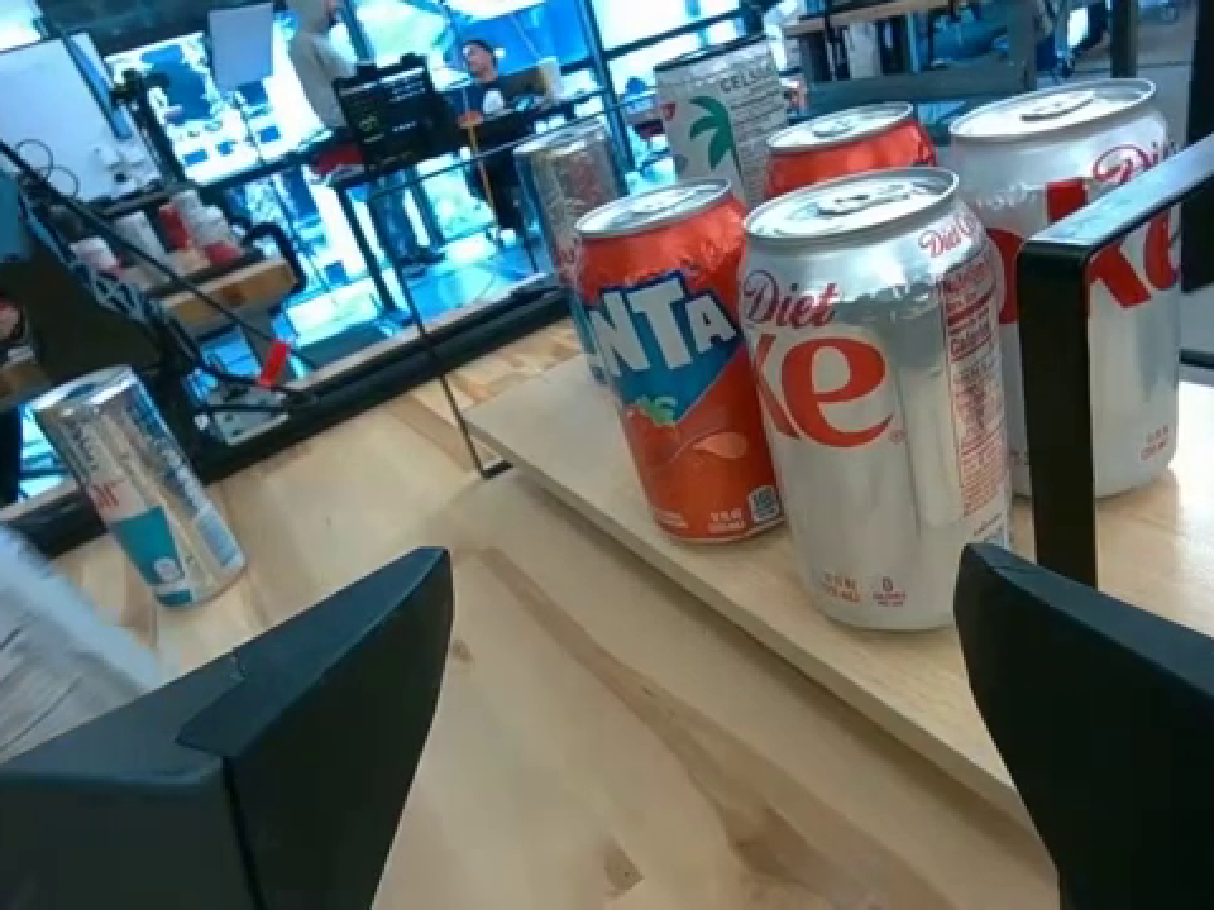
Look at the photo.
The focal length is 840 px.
Check whether the width of the Diet Coke is under 110 mm. Return a boolean.
true
I want the one farther from the camera, the orange Fanta or the Diet Coke.
the orange Fanta
The Diet Coke length? I need it in millimetres.
about 131 mm
